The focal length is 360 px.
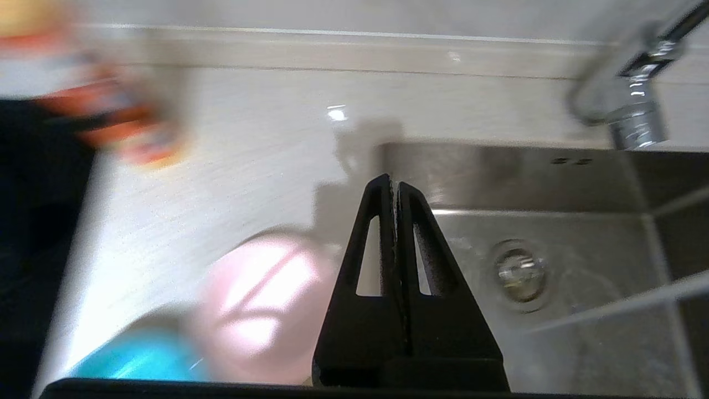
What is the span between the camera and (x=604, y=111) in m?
0.417

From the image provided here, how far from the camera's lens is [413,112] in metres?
0.433

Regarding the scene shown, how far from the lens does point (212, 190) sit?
0.387 metres

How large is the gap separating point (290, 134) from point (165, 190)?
147 mm

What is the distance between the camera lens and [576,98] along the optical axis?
447 millimetres

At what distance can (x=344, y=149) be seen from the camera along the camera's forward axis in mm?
413

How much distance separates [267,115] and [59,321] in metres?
0.287

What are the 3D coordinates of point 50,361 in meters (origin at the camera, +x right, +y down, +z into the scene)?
(-0.269, 0.138, 0.316)

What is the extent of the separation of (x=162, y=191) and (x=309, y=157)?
162 mm

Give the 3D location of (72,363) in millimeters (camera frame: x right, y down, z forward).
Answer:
(-251, 140, 318)

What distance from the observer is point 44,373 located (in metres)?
0.312

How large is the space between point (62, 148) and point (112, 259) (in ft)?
0.458

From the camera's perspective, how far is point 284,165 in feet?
1.321

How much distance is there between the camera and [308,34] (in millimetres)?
436

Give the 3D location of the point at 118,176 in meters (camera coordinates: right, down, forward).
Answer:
(-0.255, -0.031, 0.385)

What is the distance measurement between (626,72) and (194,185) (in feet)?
1.573

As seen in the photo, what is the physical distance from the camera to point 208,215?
375 mm

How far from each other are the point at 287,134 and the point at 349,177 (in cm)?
8.9
